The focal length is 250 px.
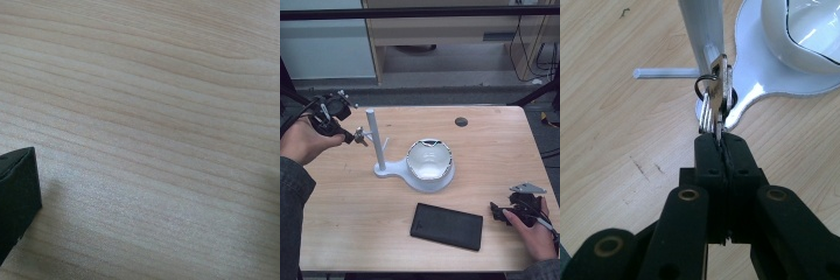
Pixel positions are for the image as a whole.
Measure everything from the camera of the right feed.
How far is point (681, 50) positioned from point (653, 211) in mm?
220

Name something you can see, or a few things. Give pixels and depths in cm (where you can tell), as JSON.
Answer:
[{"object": "dark ring", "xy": [697, 87]}, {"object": "thin white peg", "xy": [665, 73], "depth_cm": 19.7}]

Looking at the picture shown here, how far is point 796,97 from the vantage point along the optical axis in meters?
0.32

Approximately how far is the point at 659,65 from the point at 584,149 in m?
0.16

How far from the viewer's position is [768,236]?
66 mm

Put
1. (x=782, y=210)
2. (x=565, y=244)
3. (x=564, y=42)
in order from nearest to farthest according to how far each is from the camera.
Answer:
(x=782, y=210)
(x=565, y=244)
(x=564, y=42)

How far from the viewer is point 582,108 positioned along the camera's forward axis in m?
0.35

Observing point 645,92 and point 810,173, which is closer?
point 810,173

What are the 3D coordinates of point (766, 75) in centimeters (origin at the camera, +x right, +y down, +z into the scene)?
(8.4, -8.1, 31.9)

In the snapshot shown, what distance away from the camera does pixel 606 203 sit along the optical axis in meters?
0.34

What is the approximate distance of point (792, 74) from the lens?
1.037ft

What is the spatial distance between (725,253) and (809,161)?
0.507 feet

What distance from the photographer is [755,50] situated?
324mm

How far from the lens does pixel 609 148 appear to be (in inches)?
13.47

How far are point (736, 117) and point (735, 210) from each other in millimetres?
243

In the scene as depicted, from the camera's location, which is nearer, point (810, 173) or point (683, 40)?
point (810, 173)

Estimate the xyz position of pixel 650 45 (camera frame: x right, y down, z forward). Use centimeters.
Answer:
(-7.0, -13.3, 35.2)

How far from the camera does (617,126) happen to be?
344 millimetres
